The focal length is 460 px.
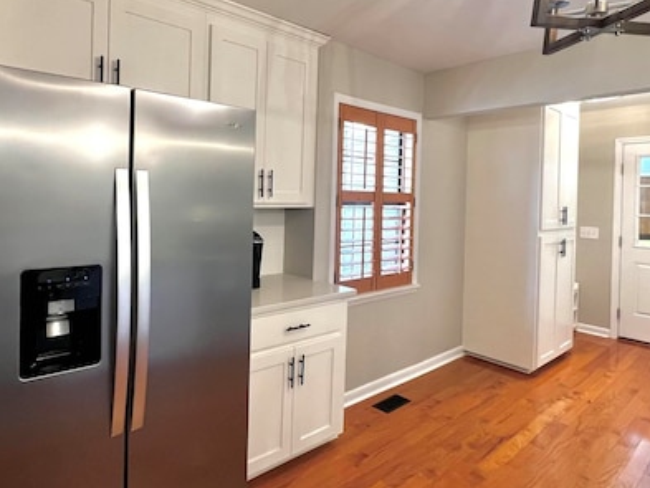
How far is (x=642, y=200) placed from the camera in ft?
16.1

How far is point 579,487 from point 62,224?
268cm

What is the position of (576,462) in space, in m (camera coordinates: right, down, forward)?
(1.34, 1.16, 2.75)

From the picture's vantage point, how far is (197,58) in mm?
2202

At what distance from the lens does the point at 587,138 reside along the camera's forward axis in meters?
5.09

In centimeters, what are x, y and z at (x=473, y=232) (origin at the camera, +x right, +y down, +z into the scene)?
(128, -13, 417)

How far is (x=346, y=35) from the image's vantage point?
2792 millimetres

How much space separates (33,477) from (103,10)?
5.86 feet

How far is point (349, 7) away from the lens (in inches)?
92.7

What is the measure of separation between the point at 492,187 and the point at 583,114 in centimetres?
194

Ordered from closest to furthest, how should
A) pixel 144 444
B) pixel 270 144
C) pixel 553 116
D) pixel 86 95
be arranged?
pixel 86 95
pixel 144 444
pixel 270 144
pixel 553 116

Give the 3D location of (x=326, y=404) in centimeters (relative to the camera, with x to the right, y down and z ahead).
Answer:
(-1, 87, 263)

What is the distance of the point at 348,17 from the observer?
2493mm

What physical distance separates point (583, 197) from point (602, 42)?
283 cm

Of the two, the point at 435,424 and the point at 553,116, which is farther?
the point at 553,116

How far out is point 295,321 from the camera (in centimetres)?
238

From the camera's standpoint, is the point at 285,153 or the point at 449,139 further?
the point at 449,139

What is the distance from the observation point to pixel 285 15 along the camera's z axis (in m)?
2.45

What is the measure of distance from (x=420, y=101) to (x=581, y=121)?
2.46 m

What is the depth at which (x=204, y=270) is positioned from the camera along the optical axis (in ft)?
5.65

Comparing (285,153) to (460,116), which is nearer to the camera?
(285,153)

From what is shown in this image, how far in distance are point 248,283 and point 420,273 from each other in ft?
7.16

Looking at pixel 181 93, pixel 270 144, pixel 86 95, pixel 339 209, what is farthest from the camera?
pixel 339 209
